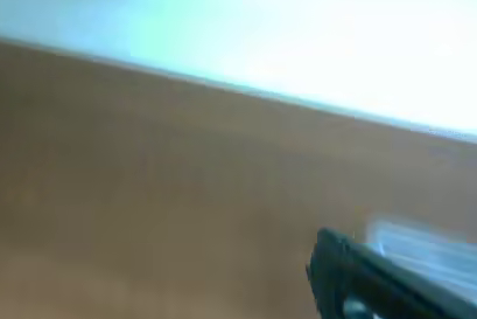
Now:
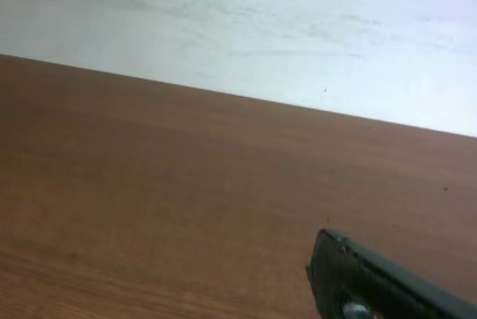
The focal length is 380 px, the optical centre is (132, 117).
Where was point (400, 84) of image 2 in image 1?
[342, 72]
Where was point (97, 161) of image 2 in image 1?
[83, 145]
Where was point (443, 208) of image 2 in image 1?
[354, 182]
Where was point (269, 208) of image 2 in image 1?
[219, 185]
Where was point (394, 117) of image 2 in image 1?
[336, 98]
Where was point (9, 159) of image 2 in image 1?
[10, 144]
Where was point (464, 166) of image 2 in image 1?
[381, 144]
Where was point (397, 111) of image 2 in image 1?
[338, 94]
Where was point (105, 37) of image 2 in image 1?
[88, 21]
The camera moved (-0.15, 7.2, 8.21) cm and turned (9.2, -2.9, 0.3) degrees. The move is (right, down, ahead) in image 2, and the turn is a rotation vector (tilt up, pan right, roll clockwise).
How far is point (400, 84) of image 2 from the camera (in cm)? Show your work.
Match in image 1: (342, 72)
Lens distortion: small
With the camera's turn undone = (342, 72) rotated by (-9.2, 2.9, -0.3) degrees = (366, 132)
Shift in y = 132 − 84 = 48 px
Pixels from centre = 132 − 117 = 15 px
Depth = (focal length × move down − pixels from centre × move ahead) / shift = (380 × 7.2 − 15 × 8.21) / 48 = (2736 − 123.15) / 48 = 2612.85 / 48 = 54.4 cm
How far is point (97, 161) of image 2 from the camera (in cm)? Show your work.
Match in image 1: (83, 145)
Lens distortion: small
With the camera's turn undone = (83, 145) rotated by (-9.2, 2.9, -0.3) degrees = (102, 208)
Shift in y = 208 − 161 = 47 px
Pixels from centre = 208 − 117 = 91 px
Depth = (focal length × move down − pixels from centre × move ahead) / shift = (380 × 7.2 − 91 × 8.21) / 47 = (2736 − 747.11) / 47 = 1988.89 / 47 = 42.3 cm
